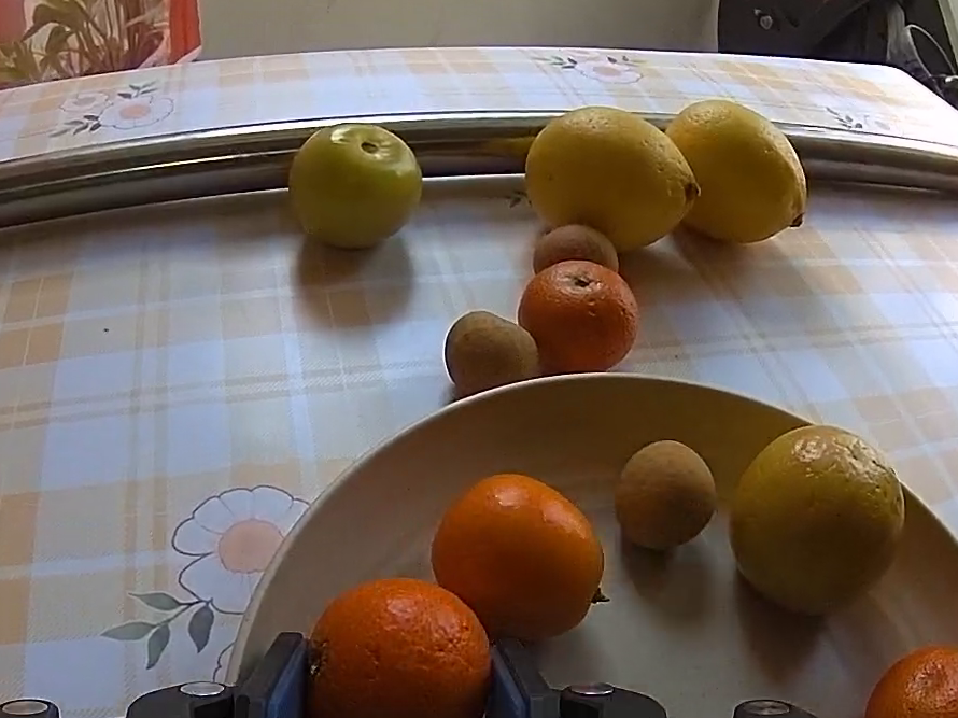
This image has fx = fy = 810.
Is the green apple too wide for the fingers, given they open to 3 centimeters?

Yes

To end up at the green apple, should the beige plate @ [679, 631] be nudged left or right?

Left

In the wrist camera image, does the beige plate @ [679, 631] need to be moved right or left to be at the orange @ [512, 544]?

Left

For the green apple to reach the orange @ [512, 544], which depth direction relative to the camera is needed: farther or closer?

Closer

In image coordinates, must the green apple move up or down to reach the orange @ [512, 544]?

Down

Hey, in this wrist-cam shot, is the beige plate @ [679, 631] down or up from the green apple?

Down

